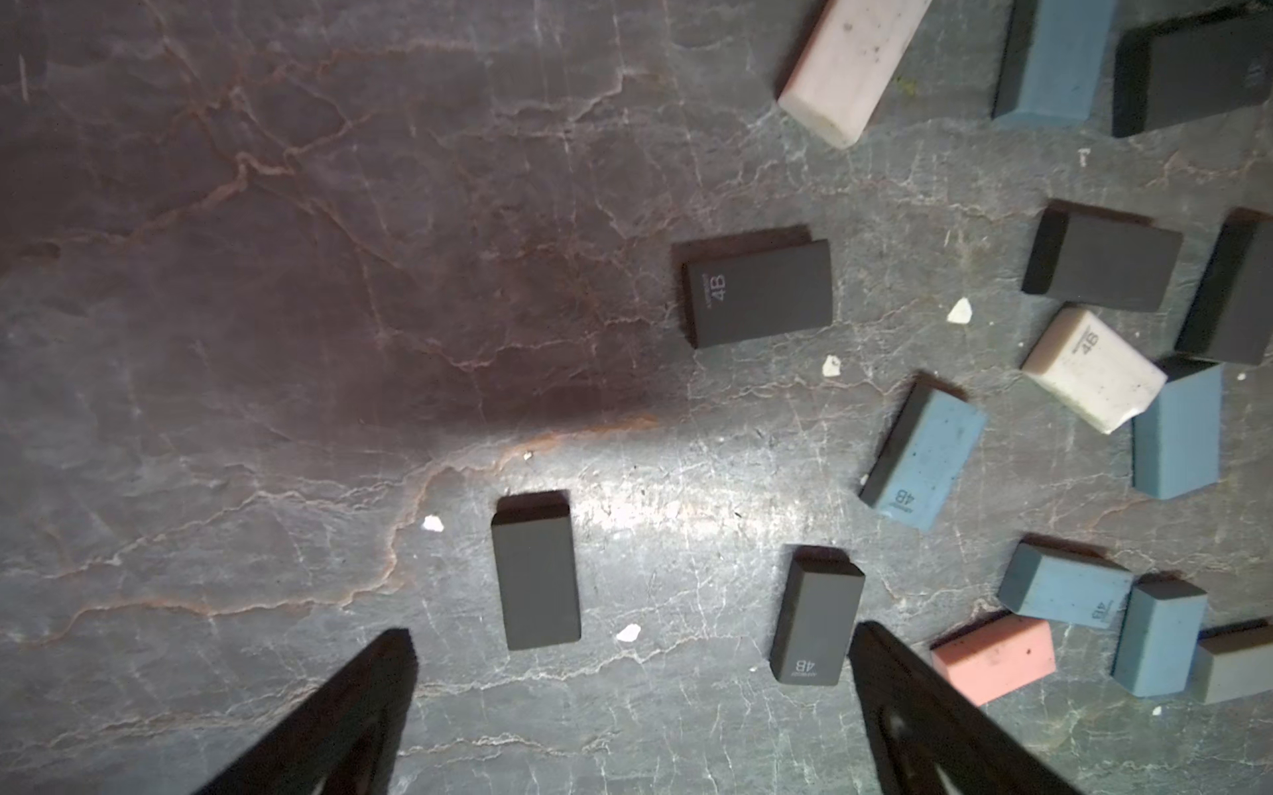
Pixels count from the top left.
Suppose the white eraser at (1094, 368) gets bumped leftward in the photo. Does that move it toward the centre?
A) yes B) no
A) yes
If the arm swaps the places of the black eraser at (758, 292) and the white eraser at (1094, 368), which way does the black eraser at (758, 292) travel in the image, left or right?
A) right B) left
A) right
